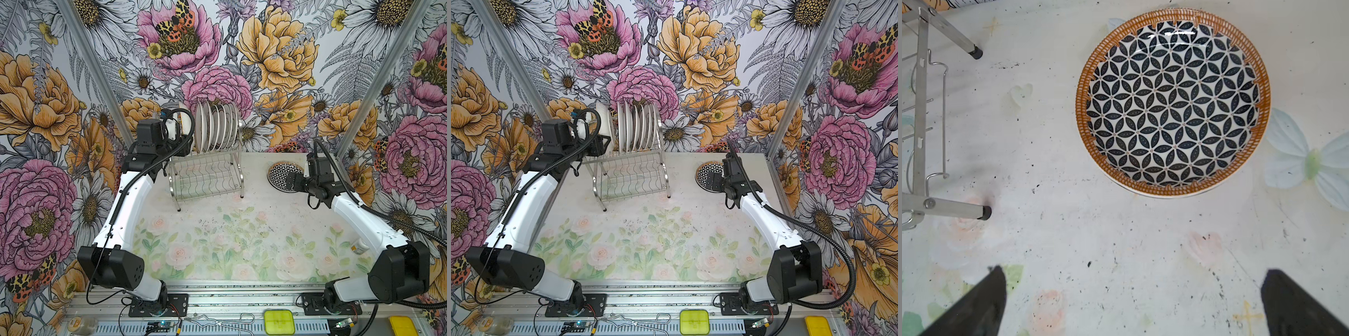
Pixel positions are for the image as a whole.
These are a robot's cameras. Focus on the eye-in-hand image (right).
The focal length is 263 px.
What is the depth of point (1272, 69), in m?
0.31
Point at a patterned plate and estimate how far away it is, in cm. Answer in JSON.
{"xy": [1173, 105], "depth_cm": 30.4}
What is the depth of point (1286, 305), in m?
0.08
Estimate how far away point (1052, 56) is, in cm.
37.9
